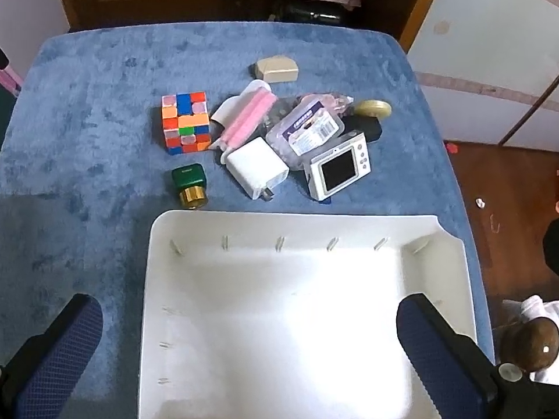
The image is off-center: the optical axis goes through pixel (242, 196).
(1) Report the vector from the camera to the charger as three numbers in inches, with axes x right, y up, z backward.
Solution: (0.4, 1.3, -16.3)
(2) Express the location of the pink roller relative to the camera as a 3D vector in inches, with the axes being x right, y up, z backward.
Solution: (0.7, 4.4, -15.9)
